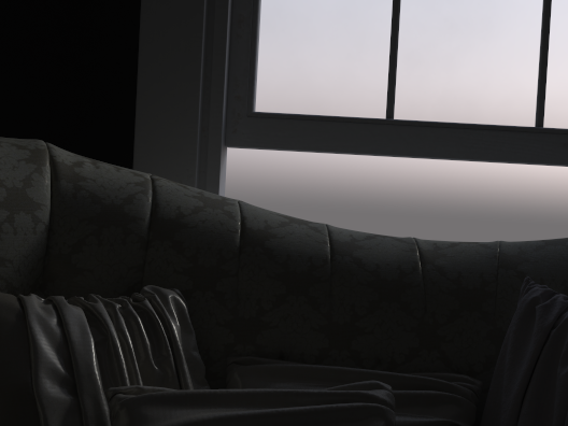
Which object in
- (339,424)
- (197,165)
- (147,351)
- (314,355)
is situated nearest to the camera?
(339,424)

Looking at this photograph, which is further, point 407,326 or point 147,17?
point 147,17

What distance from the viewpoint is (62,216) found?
2084 mm

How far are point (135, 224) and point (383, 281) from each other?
56cm

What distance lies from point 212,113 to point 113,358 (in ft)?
3.51

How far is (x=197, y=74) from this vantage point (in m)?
2.69

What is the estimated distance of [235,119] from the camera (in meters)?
2.76

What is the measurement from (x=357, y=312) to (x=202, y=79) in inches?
37.1

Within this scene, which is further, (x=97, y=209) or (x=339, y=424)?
(x=97, y=209)

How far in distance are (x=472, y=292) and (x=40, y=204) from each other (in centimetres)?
95

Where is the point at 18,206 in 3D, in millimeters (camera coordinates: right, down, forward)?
(-544, -13, 2012)

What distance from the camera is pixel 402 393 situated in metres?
1.90

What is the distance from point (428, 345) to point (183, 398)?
62 centimetres

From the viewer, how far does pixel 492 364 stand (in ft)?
6.64

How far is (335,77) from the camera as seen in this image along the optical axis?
9.04 ft

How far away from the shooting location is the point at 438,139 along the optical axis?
8.85 feet

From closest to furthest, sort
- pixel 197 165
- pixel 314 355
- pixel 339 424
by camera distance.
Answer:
pixel 339 424 < pixel 314 355 < pixel 197 165

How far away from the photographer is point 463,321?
2.06 meters

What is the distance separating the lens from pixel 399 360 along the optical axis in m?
2.05

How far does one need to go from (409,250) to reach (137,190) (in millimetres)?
634

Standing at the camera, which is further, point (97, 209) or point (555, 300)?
point (97, 209)

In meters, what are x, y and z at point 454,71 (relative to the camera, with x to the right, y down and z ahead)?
(0.49, -0.40, 2.72)

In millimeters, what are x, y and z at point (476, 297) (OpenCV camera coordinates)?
(426, 187, 2090)
